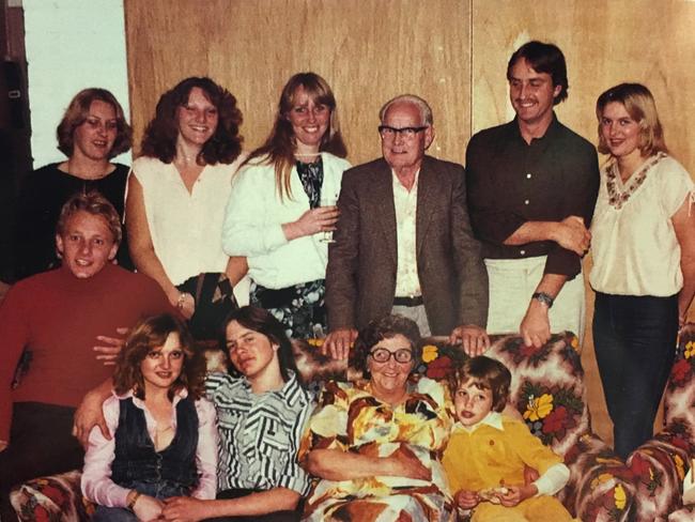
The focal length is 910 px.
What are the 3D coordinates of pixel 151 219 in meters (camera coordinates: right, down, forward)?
(-0.70, -0.15, 3.26)

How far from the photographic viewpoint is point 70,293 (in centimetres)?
319

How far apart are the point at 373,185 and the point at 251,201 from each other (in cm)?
44

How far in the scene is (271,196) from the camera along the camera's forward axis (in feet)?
10.7

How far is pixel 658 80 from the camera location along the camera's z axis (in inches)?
129

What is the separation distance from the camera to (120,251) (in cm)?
324

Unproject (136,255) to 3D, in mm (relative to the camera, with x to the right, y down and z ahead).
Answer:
(-752, -21, 3252)

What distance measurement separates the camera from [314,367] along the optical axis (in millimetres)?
3191

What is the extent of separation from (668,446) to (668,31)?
146 cm

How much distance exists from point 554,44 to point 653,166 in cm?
56

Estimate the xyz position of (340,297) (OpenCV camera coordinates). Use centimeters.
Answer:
(-2, 13, 326)

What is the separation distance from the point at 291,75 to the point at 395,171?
504 mm

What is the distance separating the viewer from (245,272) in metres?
3.28

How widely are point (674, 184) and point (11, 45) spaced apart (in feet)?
7.85

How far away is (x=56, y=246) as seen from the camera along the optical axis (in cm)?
321

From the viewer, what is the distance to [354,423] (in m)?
3.11

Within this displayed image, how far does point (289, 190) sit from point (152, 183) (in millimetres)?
487

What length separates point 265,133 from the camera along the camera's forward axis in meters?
3.26
